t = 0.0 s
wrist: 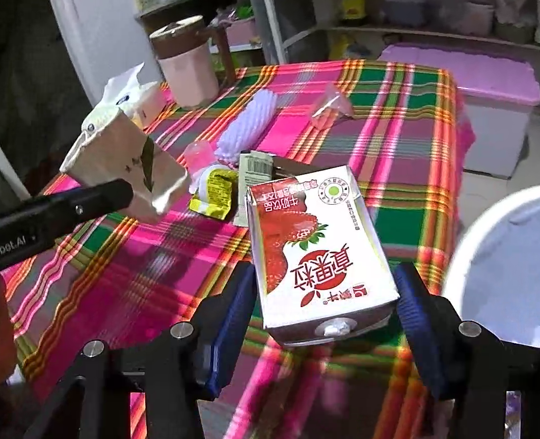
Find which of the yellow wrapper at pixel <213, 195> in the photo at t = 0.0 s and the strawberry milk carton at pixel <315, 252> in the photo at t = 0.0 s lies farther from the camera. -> the yellow wrapper
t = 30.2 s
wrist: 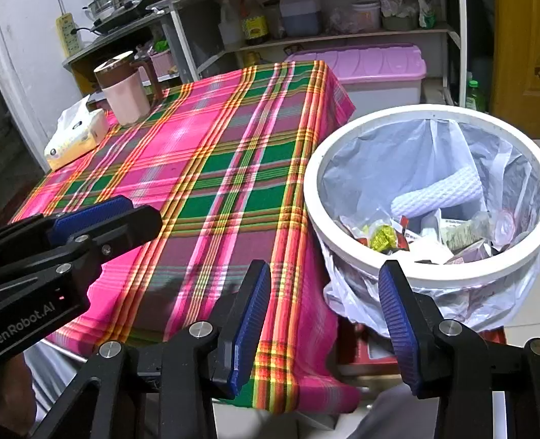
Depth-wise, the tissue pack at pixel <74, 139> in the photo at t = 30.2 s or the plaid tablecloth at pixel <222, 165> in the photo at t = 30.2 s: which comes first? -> the plaid tablecloth
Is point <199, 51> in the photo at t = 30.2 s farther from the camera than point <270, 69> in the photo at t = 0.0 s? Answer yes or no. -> yes
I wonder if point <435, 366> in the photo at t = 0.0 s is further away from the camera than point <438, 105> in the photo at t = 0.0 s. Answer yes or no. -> no
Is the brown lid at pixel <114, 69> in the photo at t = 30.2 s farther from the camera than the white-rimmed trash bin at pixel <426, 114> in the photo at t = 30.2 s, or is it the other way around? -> the brown lid
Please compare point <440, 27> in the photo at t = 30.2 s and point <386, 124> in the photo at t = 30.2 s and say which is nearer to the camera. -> point <386, 124> in the photo at t = 30.2 s
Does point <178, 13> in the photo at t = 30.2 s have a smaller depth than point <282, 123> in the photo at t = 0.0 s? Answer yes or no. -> no
